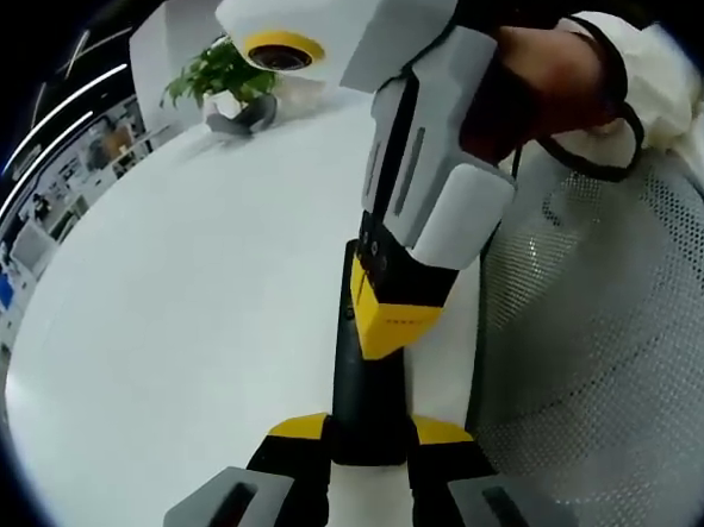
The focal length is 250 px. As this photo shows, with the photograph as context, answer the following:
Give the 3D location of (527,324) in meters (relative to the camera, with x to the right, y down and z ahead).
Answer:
(0.119, 0.039, 0.138)

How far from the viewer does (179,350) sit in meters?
0.154

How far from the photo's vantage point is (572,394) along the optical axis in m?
0.083

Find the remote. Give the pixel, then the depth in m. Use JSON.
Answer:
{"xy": [362, 383], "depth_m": 0.115}

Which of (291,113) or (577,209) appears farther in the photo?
(291,113)

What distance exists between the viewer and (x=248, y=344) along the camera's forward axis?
0.156 meters

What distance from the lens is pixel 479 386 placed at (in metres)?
0.134

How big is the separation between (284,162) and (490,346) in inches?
13.82

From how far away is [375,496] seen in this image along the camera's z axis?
88 mm

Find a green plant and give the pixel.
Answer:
(223, 68)

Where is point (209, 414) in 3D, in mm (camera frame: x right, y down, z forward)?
(-95, 93, 121)

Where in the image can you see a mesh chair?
(610,377)

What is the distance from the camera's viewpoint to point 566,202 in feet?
0.446

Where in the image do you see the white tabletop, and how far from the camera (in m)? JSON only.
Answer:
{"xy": [181, 294], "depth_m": 0.191}

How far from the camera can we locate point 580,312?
0.336ft

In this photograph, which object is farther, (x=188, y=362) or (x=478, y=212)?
(x=188, y=362)

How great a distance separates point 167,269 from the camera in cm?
21.6

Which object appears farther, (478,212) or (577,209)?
(577,209)

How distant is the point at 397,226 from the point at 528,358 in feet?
0.426

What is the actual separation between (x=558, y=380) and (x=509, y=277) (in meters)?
0.091
